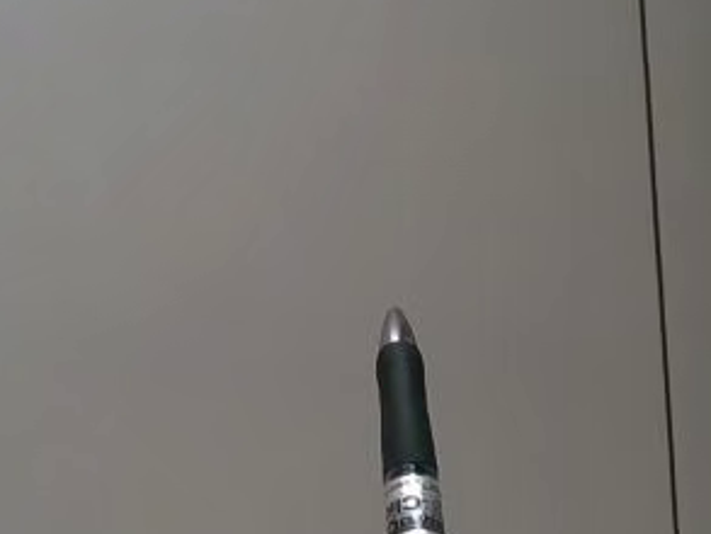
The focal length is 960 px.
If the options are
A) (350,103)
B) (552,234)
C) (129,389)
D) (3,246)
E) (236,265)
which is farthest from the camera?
(552,234)

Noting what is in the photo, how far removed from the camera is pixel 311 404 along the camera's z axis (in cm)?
37.9

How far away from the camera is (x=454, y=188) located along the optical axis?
16.98 inches

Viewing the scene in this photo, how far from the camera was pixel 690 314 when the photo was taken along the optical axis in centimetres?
53.8

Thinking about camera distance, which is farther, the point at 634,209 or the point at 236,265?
the point at 634,209

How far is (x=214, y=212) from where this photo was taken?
1.173ft

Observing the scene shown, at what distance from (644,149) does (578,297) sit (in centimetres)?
9.7

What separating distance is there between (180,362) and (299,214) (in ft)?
0.252

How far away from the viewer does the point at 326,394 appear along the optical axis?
0.384 meters

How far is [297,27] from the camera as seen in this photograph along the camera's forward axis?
38.3 cm

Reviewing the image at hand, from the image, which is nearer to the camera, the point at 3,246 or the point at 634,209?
the point at 3,246

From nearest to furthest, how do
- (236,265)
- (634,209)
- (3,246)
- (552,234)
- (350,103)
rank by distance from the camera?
(3,246) < (236,265) < (350,103) < (552,234) < (634,209)

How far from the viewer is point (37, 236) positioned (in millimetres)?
318

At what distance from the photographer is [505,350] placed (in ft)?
1.465

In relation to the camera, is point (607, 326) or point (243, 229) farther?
point (607, 326)

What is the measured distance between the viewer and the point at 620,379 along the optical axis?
49.8cm

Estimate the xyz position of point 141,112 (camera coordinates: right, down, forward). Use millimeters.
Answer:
(-75, -54, 342)

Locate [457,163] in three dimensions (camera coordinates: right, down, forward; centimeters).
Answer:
(4.6, -4.6, 43.3)

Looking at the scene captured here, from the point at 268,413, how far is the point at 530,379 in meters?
0.148

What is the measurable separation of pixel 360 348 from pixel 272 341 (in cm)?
4.3

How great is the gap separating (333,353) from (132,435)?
0.090m

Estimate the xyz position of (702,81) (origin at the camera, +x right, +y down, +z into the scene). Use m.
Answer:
(0.200, -0.107, 0.550)

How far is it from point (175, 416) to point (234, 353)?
0.107 feet
